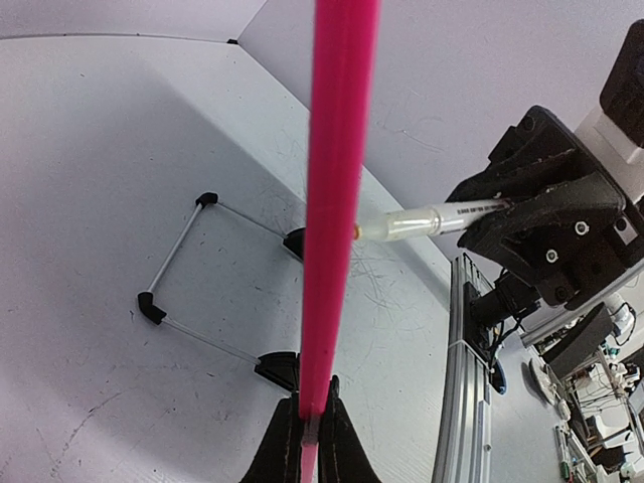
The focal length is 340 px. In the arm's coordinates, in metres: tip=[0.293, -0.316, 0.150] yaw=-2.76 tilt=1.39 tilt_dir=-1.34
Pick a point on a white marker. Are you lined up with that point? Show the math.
White marker: at (433, 220)
Spot straight below the gripper: (166, 464)
Gap right in the picture ≈ 0.005 m
Gap up in the picture ≈ 0.042 m
Picture right, in the arm's axes = (cos(yaw), sin(yaw)) = (cos(-2.76), sin(-2.76)) = (-0.928, -0.372)
Picture up, in the arm's axes = (-sin(yaw), cos(yaw)) = (0.372, -0.928)
Move = gap right × picture right + gap up × picture up = 0.005 × (-0.928, -0.372) + 0.042 × (0.372, -0.928) = (0.011, -0.041) m
Goal = tip + move = (0.293, -0.316) + (0.011, -0.041) = (0.304, -0.357) m
Length of the move = √(0.011² + (-0.041)²) = 0.042 m
Lined up (within 0.02 m)? 0.042 ≥ 0.02, so no
